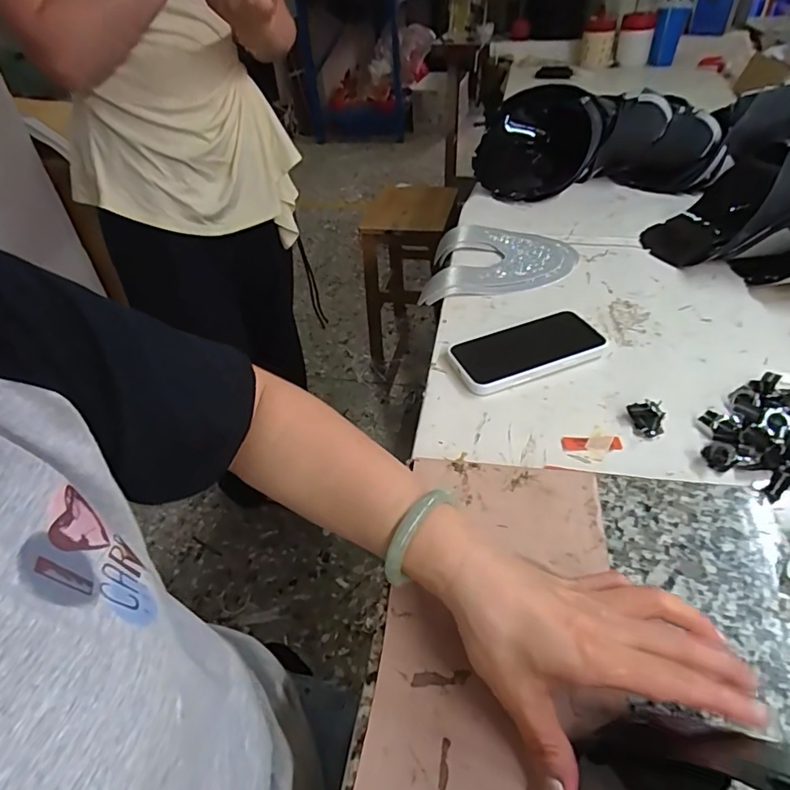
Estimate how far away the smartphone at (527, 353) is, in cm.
57.1
